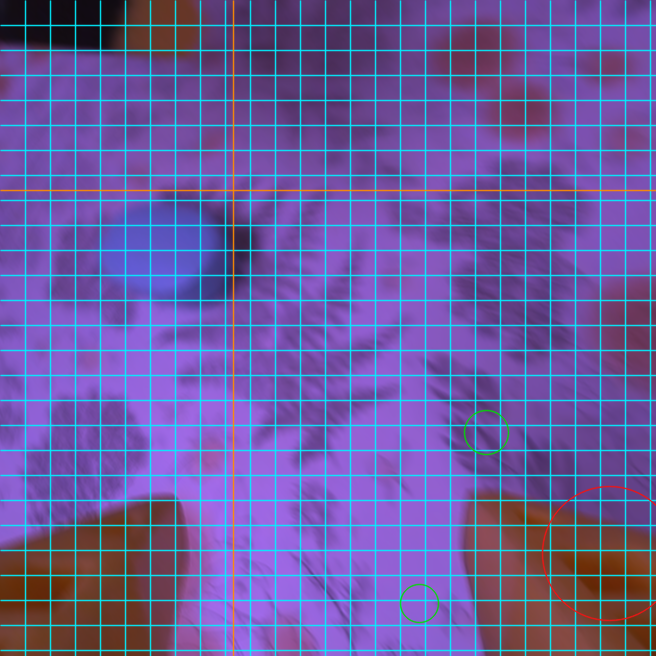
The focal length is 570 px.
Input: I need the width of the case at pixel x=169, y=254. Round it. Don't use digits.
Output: Four centimetres
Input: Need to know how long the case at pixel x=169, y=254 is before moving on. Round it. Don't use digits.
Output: Six centimetres
